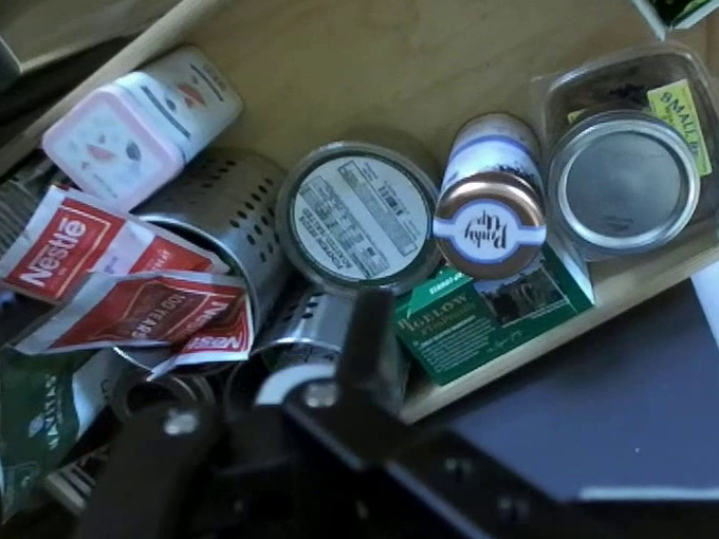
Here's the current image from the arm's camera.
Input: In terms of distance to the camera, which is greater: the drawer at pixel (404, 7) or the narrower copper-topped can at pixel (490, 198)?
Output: the drawer
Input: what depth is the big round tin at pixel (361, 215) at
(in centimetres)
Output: 53.4 cm
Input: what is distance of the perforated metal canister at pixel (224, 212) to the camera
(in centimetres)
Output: 49.9 cm
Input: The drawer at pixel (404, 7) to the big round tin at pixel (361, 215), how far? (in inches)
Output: 5.8 in
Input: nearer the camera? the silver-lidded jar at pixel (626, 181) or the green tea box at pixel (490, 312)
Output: the silver-lidded jar
